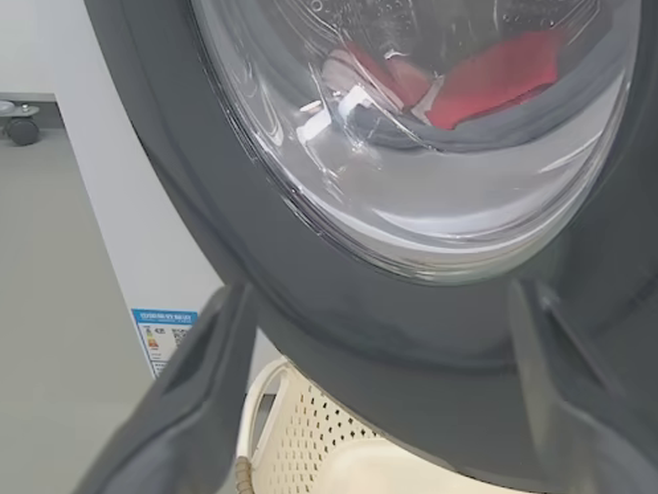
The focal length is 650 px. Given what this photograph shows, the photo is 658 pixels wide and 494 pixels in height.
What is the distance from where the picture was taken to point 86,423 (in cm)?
72.0

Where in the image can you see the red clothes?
(491, 73)

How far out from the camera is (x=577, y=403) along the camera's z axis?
0.261 ft

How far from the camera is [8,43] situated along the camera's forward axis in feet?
3.912

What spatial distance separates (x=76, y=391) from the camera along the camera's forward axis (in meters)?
0.762

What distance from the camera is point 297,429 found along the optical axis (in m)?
0.570

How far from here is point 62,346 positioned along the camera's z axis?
829 mm

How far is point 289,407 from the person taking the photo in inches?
21.90

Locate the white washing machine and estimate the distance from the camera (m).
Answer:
(107, 160), 0.547 m

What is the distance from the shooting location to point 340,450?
0.635 m
